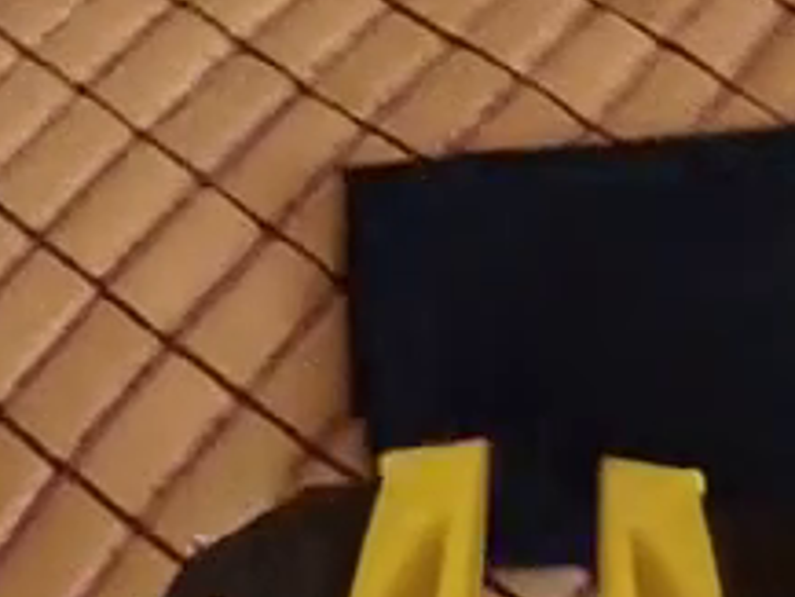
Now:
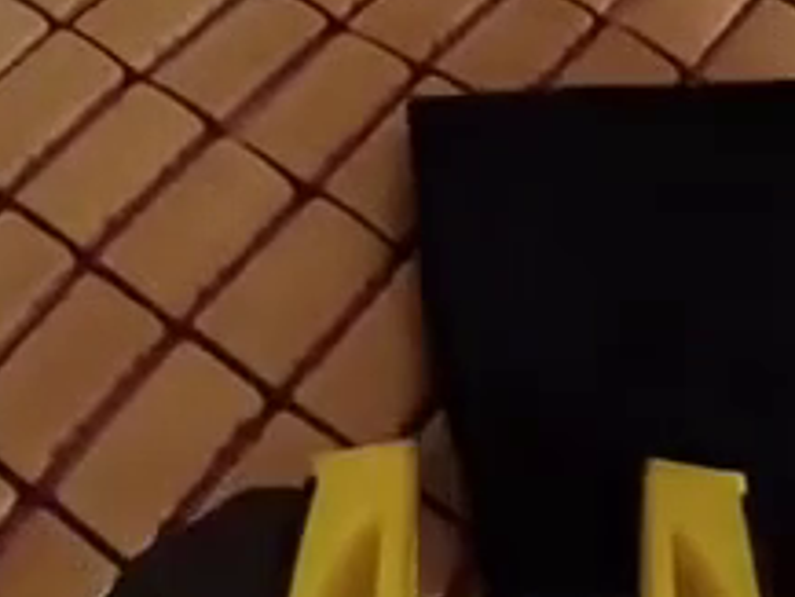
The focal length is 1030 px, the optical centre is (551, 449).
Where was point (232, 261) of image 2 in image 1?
[211, 289]
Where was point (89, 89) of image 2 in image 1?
[104, 147]
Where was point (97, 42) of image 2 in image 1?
[109, 105]
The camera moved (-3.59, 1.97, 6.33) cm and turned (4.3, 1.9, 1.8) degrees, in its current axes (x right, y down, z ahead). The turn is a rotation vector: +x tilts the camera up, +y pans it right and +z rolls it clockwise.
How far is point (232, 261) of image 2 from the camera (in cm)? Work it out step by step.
Match in image 1: (211, 289)
Lens distortion: too large to triangulate
Depth by eye ≈ 20.6 cm
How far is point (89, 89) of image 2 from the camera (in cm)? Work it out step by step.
Match in image 1: (104, 147)
Lens distortion: too large to triangulate
Depth by eye ≈ 21.4 cm
